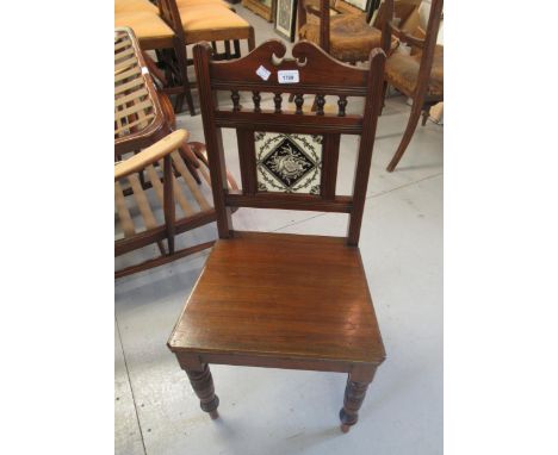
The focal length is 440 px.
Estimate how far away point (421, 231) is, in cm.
162.3
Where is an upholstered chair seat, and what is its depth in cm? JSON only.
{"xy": [346, 37], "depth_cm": 213.1}
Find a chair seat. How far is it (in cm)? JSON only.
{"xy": [280, 300], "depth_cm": 94.4}
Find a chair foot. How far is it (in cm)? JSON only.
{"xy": [204, 390], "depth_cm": 100.7}
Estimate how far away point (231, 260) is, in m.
1.03
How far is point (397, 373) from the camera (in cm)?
121.0
